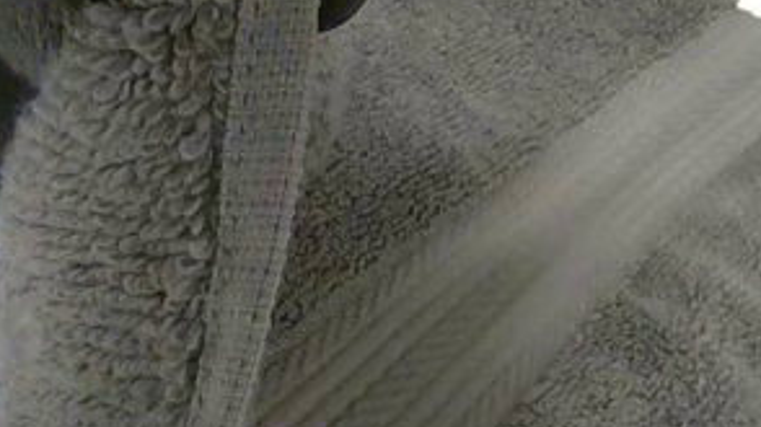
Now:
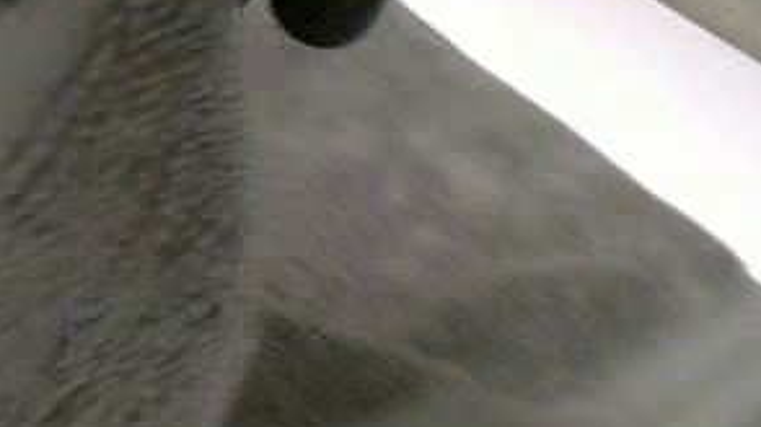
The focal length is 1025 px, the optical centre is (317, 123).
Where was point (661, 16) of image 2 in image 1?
out of view
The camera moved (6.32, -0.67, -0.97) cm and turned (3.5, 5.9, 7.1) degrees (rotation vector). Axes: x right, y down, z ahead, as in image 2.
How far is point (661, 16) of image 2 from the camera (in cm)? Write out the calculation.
Same point in image 1: out of view, so can't triangulate
Estimated depth ~ 62.6 cm
